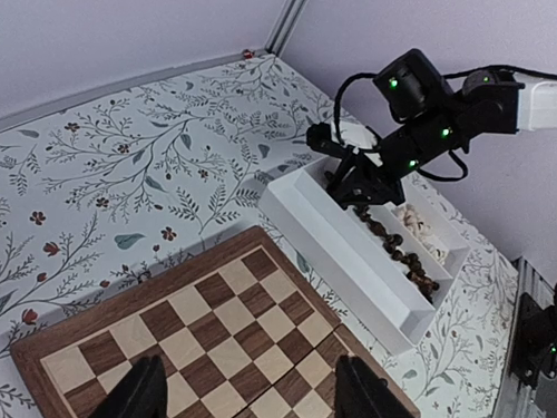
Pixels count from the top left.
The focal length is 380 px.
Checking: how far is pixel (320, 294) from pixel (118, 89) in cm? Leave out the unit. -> 40.0
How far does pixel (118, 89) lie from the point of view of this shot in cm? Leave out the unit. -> 50.5
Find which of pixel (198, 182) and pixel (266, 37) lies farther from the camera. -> pixel (266, 37)
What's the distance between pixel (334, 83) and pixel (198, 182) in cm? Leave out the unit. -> 47.0
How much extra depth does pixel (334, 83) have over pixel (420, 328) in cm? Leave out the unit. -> 35.7
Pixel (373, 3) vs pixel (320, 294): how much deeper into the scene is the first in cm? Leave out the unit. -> 23.0
